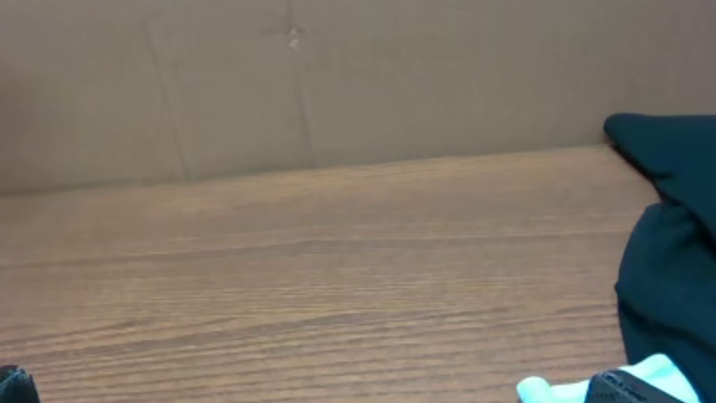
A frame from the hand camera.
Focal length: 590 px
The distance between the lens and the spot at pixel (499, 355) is 14 inches.
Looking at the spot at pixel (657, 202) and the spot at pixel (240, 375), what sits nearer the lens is the spot at pixel (240, 375).
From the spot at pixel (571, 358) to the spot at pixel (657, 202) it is 8 inches.
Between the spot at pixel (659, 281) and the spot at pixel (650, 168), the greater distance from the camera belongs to the spot at pixel (650, 168).
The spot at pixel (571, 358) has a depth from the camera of 14 inches.
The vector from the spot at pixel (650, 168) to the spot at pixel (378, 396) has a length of 13 inches.
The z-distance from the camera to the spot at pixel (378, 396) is 13 inches.
